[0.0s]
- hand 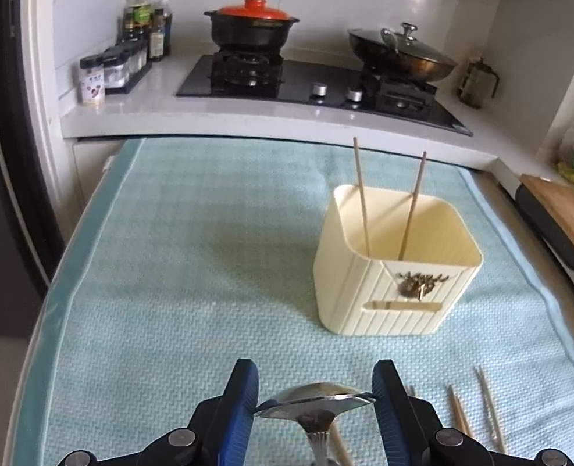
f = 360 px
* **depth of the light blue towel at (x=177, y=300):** 414 mm
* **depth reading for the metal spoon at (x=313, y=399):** 102 mm
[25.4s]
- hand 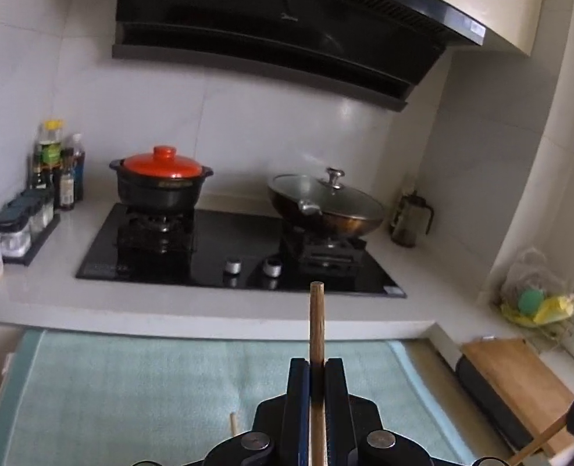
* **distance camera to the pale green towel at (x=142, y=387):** 504 mm
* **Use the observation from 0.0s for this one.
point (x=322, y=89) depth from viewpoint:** 821 mm
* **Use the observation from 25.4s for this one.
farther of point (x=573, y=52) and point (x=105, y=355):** Point (x=573, y=52)
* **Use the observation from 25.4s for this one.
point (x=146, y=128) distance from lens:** 1010 mm
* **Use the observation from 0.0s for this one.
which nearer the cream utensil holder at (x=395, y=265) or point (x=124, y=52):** The cream utensil holder at (x=395, y=265)
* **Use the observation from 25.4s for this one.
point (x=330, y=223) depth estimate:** 826 mm
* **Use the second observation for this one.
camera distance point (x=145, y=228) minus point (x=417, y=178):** -474 mm
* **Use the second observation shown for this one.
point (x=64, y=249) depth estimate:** 715 mm
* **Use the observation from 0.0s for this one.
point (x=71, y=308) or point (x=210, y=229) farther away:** Point (x=210, y=229)
